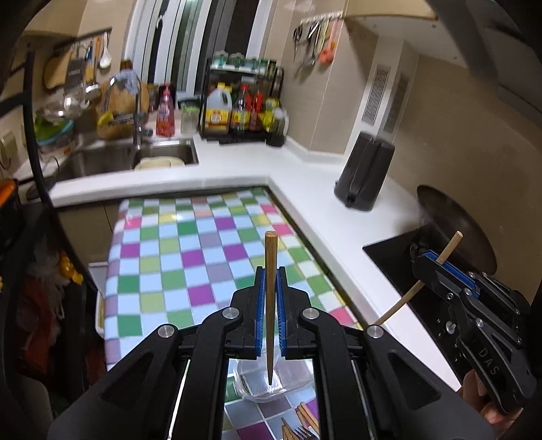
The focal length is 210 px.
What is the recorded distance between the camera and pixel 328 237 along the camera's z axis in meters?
0.520

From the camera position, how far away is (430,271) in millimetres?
111

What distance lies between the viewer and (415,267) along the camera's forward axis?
123mm

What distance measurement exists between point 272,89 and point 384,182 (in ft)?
2.581

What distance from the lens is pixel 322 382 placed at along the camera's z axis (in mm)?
46

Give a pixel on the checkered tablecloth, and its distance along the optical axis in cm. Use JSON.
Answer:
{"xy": [190, 257], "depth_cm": 44.2}

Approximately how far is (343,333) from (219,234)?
476mm

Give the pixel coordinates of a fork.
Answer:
[301,431]

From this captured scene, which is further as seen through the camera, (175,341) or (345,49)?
(345,49)

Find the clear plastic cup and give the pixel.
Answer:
[271,382]

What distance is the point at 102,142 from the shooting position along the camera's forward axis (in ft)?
2.536

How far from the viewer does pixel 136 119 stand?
0.738 m

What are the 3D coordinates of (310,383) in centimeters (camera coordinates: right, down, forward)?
(6.8, 28.2, 27.2)

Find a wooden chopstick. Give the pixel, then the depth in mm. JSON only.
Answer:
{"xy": [270, 305], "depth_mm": 126}

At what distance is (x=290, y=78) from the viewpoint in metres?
0.893

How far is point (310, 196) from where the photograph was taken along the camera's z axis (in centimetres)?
67.2

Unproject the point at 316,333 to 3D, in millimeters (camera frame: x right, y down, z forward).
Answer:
(17, 43, 69)

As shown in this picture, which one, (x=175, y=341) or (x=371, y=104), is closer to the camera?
(x=175, y=341)

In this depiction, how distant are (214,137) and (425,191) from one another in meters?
0.932

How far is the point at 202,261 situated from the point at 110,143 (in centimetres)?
89.8

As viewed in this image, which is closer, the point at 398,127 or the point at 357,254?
the point at 357,254
